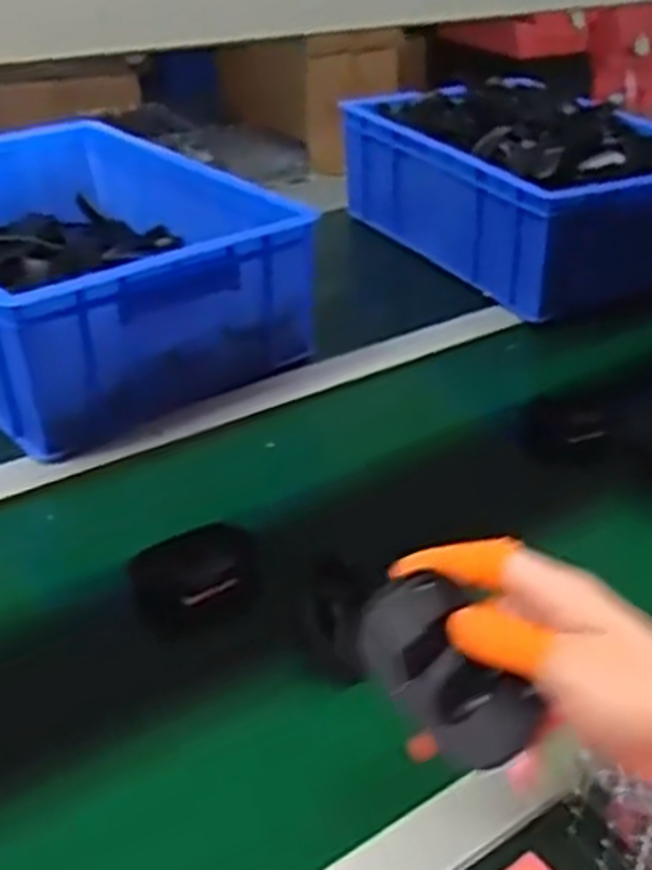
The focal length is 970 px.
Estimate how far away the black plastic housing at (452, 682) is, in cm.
43.1
